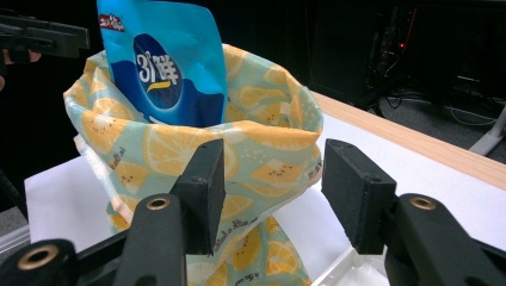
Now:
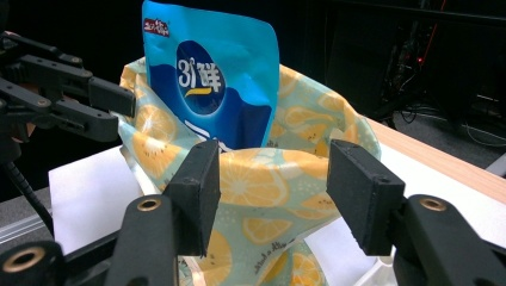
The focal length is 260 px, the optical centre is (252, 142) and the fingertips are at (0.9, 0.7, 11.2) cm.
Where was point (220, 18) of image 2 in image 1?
[165, 7]
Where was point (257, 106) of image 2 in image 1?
[211, 95]
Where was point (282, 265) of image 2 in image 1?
[256, 252]
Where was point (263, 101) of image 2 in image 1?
[216, 90]
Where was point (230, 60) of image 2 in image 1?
[182, 50]
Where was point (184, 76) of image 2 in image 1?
[144, 71]
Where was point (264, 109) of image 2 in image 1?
[218, 97]
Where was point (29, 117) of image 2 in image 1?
out of view
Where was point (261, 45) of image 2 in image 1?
[205, 32]
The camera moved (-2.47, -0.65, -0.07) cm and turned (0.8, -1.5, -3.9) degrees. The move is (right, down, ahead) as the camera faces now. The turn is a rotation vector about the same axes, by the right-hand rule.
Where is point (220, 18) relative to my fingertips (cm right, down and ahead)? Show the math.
Same point in image 1: (165, 7)
Lens distortion: small
Corrected for the turn = (165, 7) rotated by (-0.8, 1.5, 3.9) degrees = (182, 7)
Shift in x = 182 - 220 = -38 px
Pixels from centre = 182 - 252 = -70 px
Depth = (focal length * move right - pixels from centre * move ahead) / shift = (260 * (-2.47) - (-70) * (-0.07)) / (-38) = (-642.2 - 4.9) / (-38) = -647.1 / (-38) = 17.0 cm
Right of the camera = (x - centre x) * depth / focal length = (220 - 252) * 17.0 / 260 = -2.1 cm
Down from the camera = (y - centre y) * depth / focal length = (18 - 142) * 17.0 / 260 = -8.1 cm
From the fingertips = (right, down, depth) - fingertips = (-2.1, -8.1, 17.0) - (0.9, 0.7, 11.2) = (-3.0, -8.8, 5.8) cm
Is that point where the fingertips would close? no
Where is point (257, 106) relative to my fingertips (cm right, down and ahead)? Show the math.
Same point in image 1: (211, 95)
Lens distortion: small
Corrected for the turn = (211, 95) rotated by (-0.8, 1.5, 3.9) degrees = (221, 96)
Shift in x = 221 - 257 = -36 px
Pixels from centre = 221 - 252 = -31 px
Depth = (focal length * move right - pixels from centre * move ahead) / shift = (260 * (-2.47) - (-31) * (-0.07)) / (-36) = (-642.2 - 2.17) / (-36) = -644.37 / (-36) = 17.9 cm
Right of the camera = (x - centre x) * depth / focal length = (257 - 252) * 17.9 / 260 = 0.3 cm
Down from the camera = (y - centre y) * depth / focal length = (106 - 142) * 17.9 / 260 = -2.5 cm
From the fingertips = (right, down, depth) - fingertips = (0.3, -2.5, 17.9) - (0.9, 0.7, 11.2) = (-0.6, -3.2, 6.7) cm
Is that point where the fingertips would close? no
